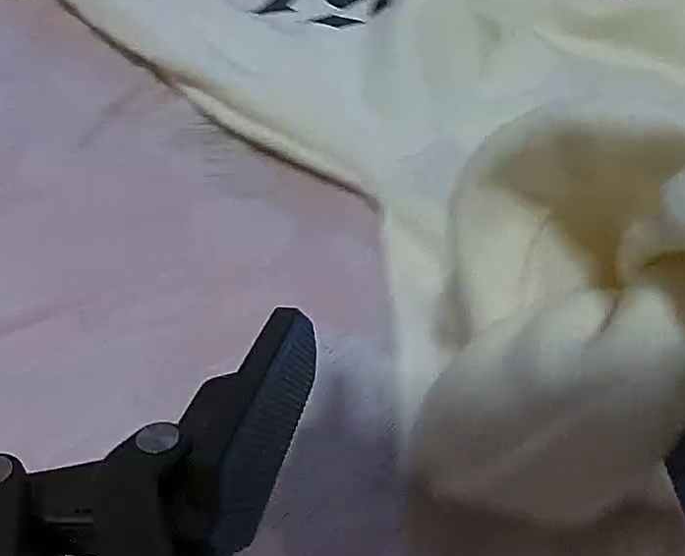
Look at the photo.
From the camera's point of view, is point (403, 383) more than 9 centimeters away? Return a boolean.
true
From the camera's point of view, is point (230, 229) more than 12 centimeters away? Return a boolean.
true
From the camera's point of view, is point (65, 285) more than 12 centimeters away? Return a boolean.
true
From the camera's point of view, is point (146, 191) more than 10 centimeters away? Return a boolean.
true
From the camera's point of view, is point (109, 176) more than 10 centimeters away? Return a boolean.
true
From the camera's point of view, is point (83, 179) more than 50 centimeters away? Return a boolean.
false
